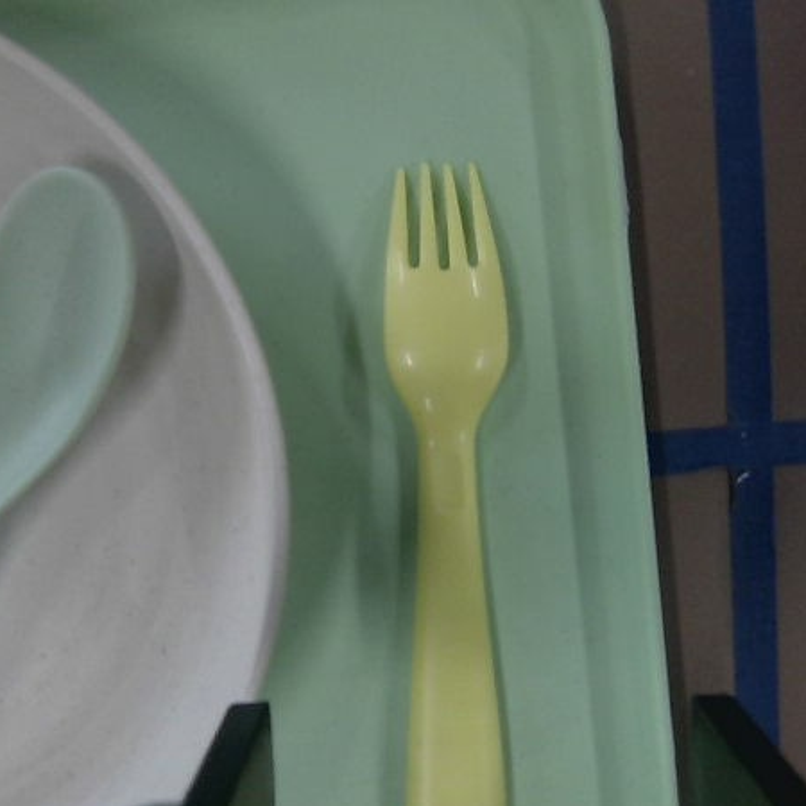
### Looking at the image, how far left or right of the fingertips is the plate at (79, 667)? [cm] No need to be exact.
9 cm left.

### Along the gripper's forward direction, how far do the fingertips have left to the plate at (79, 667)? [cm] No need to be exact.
The plate at (79, 667): 2 cm.

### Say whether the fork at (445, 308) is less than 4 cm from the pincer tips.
nope

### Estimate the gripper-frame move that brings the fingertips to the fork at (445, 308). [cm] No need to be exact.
It's 1 cm left, 8 cm up and 2 cm forward in the gripper's frame.

